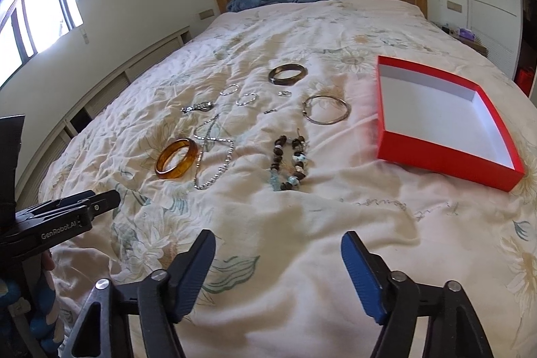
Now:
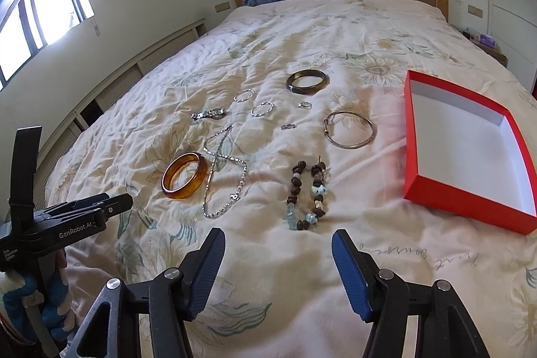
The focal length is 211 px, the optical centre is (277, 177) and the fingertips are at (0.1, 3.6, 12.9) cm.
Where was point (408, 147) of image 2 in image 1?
[378, 117]
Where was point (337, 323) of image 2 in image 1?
[324, 271]
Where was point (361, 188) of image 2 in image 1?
[338, 154]
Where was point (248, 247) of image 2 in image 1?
[236, 206]
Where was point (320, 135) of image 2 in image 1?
[299, 115]
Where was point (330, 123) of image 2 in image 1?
[308, 105]
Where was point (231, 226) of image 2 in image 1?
[219, 190]
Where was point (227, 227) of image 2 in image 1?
[216, 192]
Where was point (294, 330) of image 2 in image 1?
[283, 281]
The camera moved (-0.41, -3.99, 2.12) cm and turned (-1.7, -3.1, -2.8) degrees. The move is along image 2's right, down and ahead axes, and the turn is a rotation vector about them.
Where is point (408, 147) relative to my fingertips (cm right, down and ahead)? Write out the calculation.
Same point in image 1: (378, 117)
Lens distortion: too large to triangulate
Depth by eye ≈ 19.3 cm
Right of the camera ≈ 14.0 cm
Down from the camera ≈ -3.2 cm
Offset = (right, down, depth) - fingertips = (14.0, -3.2, 19.3) - (0.1, 3.6, 12.9) = (13.9, -6.8, 6.4) cm
Would closing now pinch that exact spot? no
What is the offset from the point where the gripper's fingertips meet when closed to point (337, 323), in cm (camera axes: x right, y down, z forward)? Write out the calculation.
Same point in image 1: (324, 271)
Lens distortion: too large to triangulate
Depth by eye ≈ 12.5 cm
Right of the camera ≈ 4.5 cm
Down from the camera ≈ 10.8 cm
Offset = (right, down, depth) - fingertips = (4.5, 10.8, 12.5) - (0.1, 3.6, 12.9) = (4.4, 7.2, -0.4) cm
Would closing now pinch that exact spot? no
